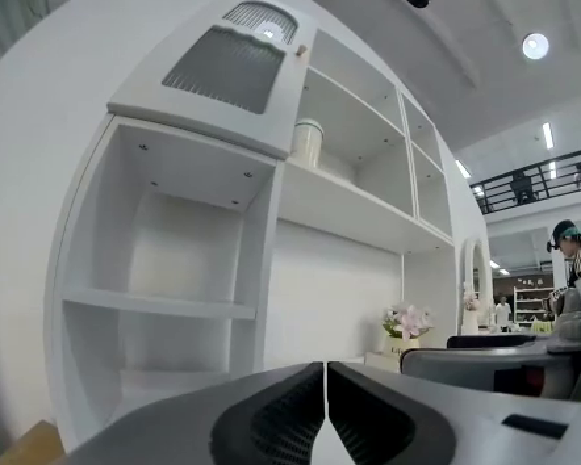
* **the surface at [185, 225] depth estimate (centimetres):** 48.1
* **depth of the surface at [458, 149] (centimetres):** 329.8
* **depth order the surface at [485, 154] vs the surface at [469, 254] - farther:** surface at [485, 154]
* **the surface at [469, 254] ↔ the surface at [458, 149] distance (centimetres):** 372.9
* **the surface at [149, 222] ↔ the surface at [372, 124] distance (centimetres):** 68.0
* **camera-nearest of the surface at [149, 222] and the surface at [372, 124]:** surface at [149, 222]
* **distance from camera to the surface at [188, 176] (centimetres):** 37.8
